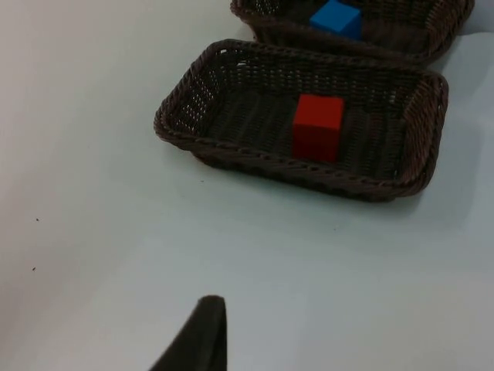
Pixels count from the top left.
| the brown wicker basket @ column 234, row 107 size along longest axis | 29.1 cm |
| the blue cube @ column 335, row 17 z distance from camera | 61.0 cm |
